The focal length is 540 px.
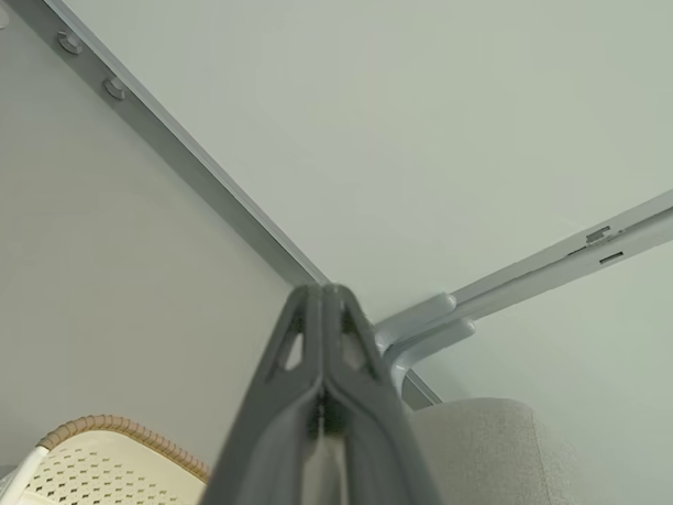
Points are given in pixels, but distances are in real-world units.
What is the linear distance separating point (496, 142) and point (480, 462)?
1.379 feet

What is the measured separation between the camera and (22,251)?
1.889 ft

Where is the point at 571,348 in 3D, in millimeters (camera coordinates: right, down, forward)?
(415, 169, 965)

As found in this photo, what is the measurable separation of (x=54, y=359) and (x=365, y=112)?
0.497 metres

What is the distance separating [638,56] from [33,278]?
753mm

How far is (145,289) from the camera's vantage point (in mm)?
691

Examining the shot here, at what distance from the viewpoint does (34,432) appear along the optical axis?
1.642ft

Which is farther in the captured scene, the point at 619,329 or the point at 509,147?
the point at 619,329

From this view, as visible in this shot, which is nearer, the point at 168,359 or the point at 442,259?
the point at 168,359

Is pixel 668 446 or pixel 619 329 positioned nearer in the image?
pixel 619 329

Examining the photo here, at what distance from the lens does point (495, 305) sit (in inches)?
36.39

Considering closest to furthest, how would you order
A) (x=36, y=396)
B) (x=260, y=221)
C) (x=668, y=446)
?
(x=36, y=396)
(x=260, y=221)
(x=668, y=446)

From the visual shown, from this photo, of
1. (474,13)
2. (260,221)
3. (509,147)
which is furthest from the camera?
(260,221)

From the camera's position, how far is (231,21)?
69.0 centimetres

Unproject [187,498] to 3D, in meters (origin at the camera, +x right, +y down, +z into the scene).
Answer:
(-0.134, 0.223, 0.471)

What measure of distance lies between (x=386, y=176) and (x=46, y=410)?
0.537 m

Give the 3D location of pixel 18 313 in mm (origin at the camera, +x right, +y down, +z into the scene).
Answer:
(-333, 63, 541)

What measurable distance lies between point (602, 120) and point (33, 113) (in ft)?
2.418

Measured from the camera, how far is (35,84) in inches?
27.48

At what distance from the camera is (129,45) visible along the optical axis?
2.361 ft

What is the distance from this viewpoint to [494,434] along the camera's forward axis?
26.69 inches

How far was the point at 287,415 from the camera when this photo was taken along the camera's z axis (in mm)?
76

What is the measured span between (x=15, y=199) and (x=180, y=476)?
37.7 cm
